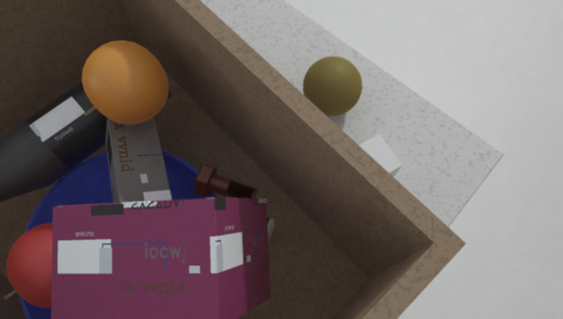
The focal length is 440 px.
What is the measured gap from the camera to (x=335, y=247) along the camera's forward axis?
0.46 metres

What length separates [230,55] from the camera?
0.975ft

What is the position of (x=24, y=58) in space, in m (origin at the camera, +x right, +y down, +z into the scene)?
(-0.249, -0.098, 0.422)

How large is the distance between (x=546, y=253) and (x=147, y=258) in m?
1.12

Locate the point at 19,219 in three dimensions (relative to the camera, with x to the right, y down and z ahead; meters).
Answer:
(-0.287, 0.066, 0.478)

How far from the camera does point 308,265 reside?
0.45 meters

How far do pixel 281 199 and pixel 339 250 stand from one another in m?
0.08

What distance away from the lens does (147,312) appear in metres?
0.26

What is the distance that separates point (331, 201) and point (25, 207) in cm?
34.9

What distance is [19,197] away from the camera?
486 mm

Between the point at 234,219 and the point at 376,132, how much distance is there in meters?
0.28

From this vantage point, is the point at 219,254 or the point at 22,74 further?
the point at 22,74

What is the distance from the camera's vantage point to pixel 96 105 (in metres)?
0.34

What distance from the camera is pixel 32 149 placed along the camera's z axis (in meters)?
0.37

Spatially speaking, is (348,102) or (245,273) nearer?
(245,273)

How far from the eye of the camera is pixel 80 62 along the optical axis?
476mm

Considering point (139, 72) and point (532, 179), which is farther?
point (532, 179)

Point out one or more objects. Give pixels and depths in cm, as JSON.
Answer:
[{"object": "box", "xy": [160, 259], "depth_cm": 26.4}, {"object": "ball", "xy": [332, 85], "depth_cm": 45.9}, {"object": "bolt", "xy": [220, 185], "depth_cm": 36.8}]
